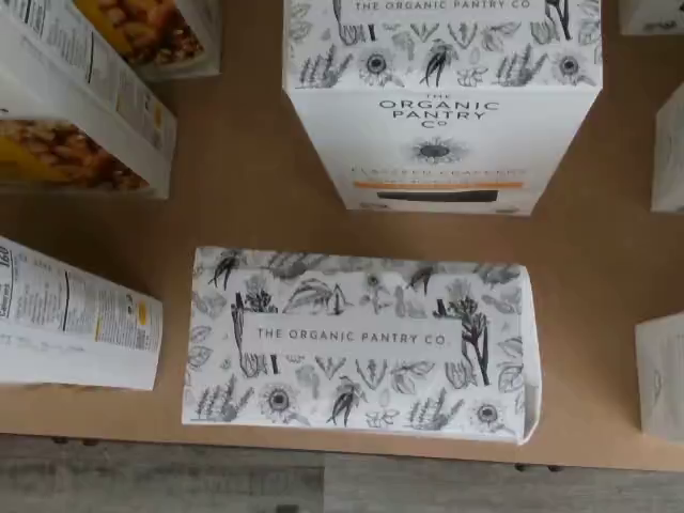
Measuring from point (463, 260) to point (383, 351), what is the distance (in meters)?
0.206

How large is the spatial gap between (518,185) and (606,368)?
12.7cm

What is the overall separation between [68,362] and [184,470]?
19.7 centimetres

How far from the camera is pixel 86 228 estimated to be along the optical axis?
443 mm

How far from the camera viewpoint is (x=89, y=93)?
1.082 ft

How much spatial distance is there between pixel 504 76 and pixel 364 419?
13.6 cm

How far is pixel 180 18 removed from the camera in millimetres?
384

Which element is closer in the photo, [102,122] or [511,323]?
[511,323]

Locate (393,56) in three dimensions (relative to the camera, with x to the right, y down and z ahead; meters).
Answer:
(0.016, -0.081, 0.247)

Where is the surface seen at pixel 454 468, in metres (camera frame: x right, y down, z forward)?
(0.073, 0.141, 0.455)

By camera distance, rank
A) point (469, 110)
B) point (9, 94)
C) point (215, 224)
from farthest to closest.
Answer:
point (215, 224) → point (9, 94) → point (469, 110)

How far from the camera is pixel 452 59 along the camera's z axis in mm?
244

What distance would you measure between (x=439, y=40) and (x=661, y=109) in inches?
8.86

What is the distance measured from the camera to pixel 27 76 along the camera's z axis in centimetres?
28.1

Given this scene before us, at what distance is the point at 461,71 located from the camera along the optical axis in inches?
9.59

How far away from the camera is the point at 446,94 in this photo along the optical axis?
0.250 m

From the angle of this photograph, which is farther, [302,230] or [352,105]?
[302,230]

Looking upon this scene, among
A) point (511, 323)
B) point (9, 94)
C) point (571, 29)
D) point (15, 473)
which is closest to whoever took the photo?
point (511, 323)

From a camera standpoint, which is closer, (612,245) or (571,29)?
(571,29)

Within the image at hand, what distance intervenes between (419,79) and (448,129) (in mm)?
42

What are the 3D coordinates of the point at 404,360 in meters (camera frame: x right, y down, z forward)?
(0.018, 0.031, 0.217)

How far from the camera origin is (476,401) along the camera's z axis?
21.4cm

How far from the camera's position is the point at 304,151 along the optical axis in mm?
441
